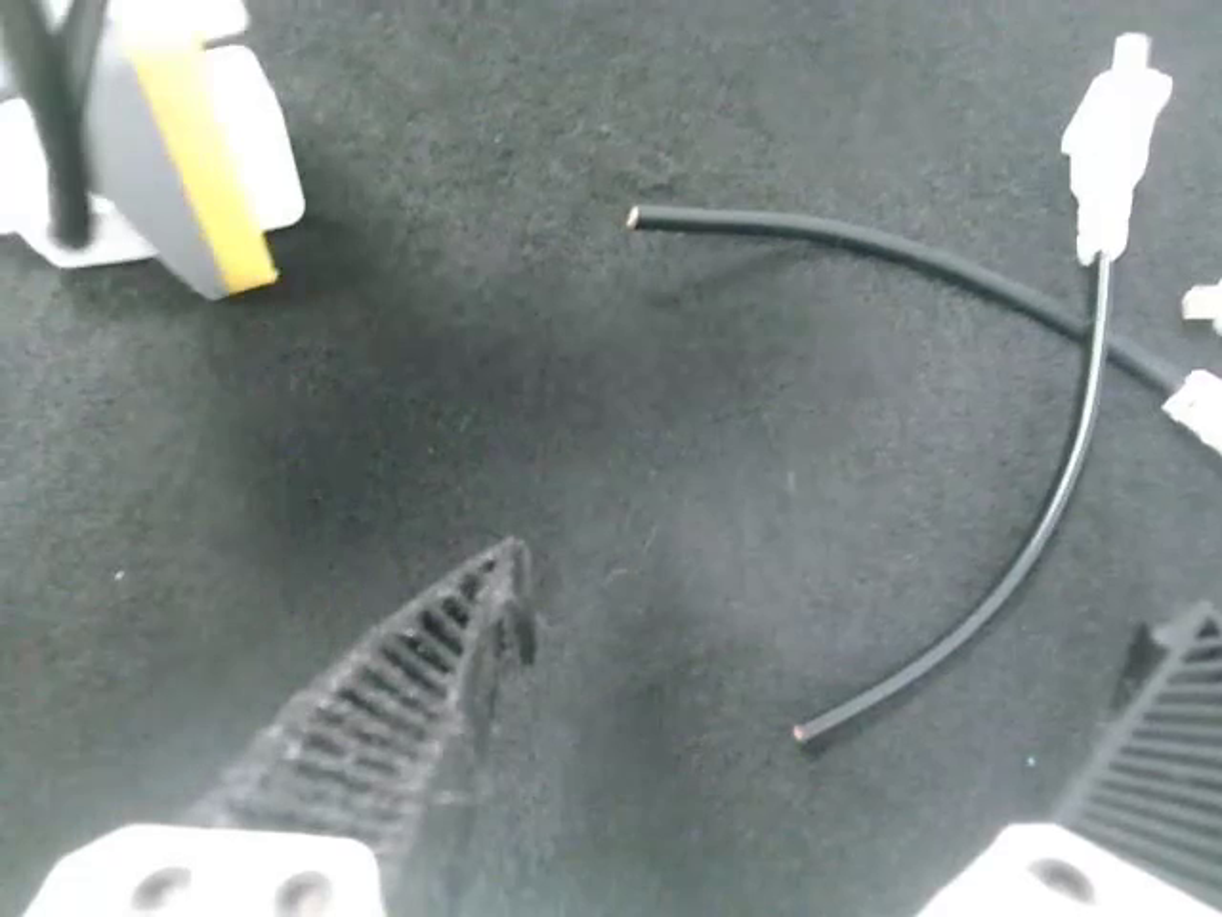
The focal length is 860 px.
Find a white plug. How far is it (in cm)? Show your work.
Position in the image: (1104, 142)
Endpoints: (1063, 134), (1145, 159)
Size in pixels = sqrt((1145 - 1063)^2 + (159 - 134)^2) = 86 px
Real size ≈ 2.1 cm
Depth = focal length * real size / size in pixels = 860 * 2.1 / 86 = 21.0 cm
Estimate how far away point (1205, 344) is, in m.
0.197
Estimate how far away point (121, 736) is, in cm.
15.0
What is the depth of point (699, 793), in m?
0.158
